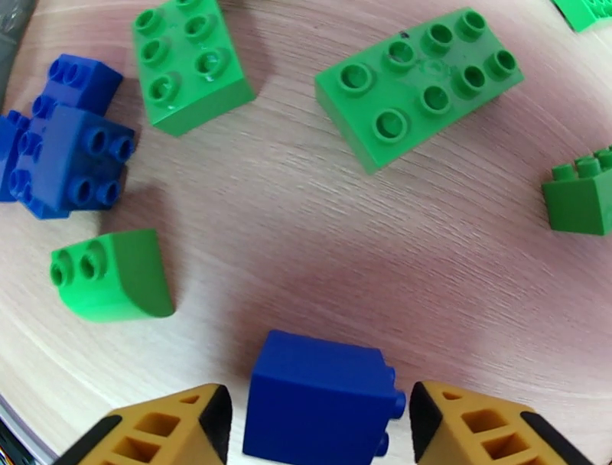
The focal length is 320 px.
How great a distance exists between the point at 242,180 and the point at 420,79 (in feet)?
0.207

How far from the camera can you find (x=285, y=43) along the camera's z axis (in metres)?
0.096

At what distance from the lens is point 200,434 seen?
6.5cm

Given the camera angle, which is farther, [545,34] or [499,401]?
[545,34]

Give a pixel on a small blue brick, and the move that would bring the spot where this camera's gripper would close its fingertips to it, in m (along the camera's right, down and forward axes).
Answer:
(321,398), offset (-0.001, -0.010, -0.016)

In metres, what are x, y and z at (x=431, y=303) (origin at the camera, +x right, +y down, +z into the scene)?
(0.039, 0.021, 0.103)

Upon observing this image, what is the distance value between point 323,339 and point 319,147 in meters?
0.063

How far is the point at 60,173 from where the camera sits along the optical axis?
0.071 m

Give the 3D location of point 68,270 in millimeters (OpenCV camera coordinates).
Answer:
(-74, 9, 74)

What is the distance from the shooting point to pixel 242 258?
4.07 inches

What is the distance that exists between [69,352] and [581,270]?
0.235 metres

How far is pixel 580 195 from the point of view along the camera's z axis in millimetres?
76

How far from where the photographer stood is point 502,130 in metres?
0.097

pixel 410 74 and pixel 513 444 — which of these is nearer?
pixel 513 444

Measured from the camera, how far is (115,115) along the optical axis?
10.0 cm

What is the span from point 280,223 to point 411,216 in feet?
0.138

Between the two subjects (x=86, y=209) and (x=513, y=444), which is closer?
(x=513, y=444)

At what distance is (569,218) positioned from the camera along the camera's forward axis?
0.282 ft
